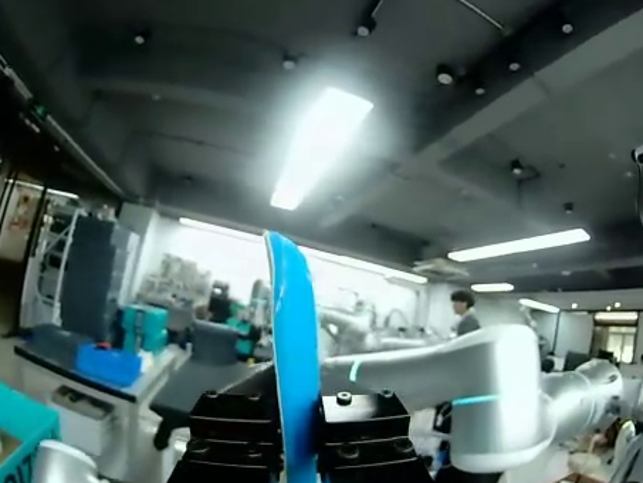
Not the pixel distance, the real one: how far is pixel (514, 249) from pixel (224, 237)?
Answer:
14.4 ft
What's the straight distance from pixel (260, 111) over to pixel (510, 380)?
Answer:
9.5 ft
For this photo, is pixel (102, 341) or pixel (514, 249) closer to the camera?
Answer:
Pixel (102, 341)
